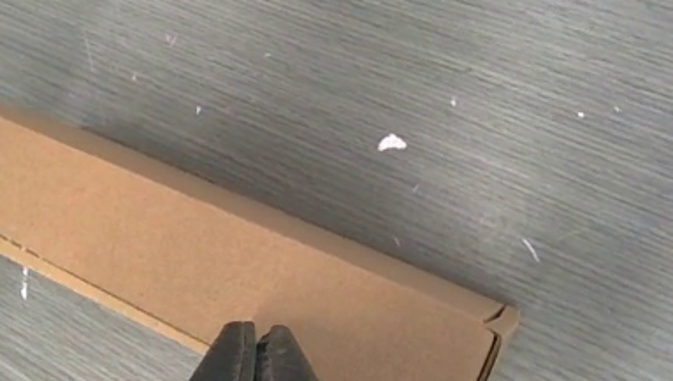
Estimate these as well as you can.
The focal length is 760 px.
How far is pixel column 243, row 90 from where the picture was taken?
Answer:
Close to 31.4 centimeters.
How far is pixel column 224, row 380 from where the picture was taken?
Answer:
Close to 10.8 centimeters.
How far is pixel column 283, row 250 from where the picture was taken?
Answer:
Close to 16.2 centimeters.
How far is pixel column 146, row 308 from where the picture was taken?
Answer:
Close to 15.8 centimeters.
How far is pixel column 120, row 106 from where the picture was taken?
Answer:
Close to 32.8 centimeters.
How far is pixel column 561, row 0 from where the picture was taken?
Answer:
Close to 28.5 centimeters.
